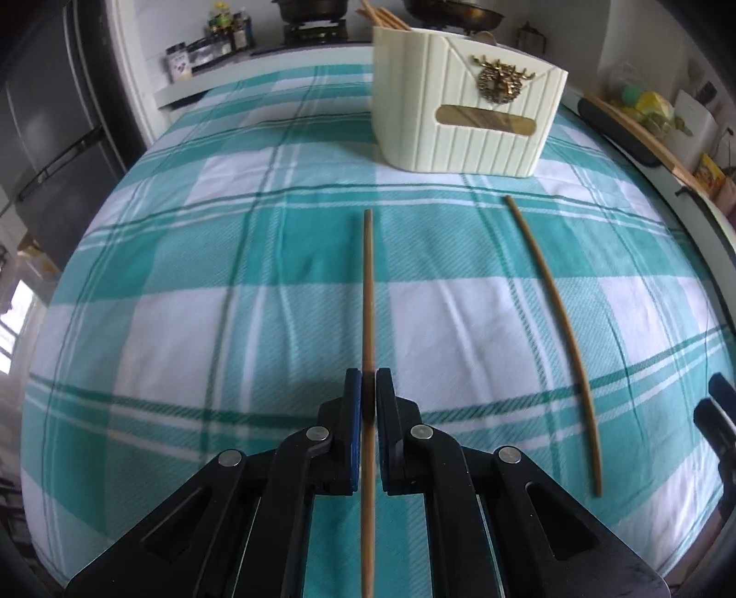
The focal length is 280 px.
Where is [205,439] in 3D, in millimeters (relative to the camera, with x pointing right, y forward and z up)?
(-80, 115, -68)

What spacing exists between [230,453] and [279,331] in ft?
0.290

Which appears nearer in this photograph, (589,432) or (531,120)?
(589,432)

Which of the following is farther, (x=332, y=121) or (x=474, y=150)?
(x=332, y=121)

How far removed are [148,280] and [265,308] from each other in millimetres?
107

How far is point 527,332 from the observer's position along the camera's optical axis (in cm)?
14.5

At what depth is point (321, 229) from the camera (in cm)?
18.7

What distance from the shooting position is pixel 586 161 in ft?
0.922

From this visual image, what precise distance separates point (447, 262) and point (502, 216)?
7.5cm

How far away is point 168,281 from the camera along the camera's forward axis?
0.166m

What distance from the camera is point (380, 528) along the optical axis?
0.096 meters

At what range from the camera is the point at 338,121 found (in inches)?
11.39

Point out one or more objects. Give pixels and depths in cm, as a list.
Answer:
- cream utensil holder (465, 124): 18.6 cm
- wooden chopstick (367, 285): 15.9 cm

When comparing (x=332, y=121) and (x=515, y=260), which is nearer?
(x=515, y=260)

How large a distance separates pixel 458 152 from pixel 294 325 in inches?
7.59

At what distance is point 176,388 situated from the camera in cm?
12.8

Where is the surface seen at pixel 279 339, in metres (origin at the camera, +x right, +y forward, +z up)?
(-0.045, 0.145, -0.018)

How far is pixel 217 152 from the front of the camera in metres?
0.262
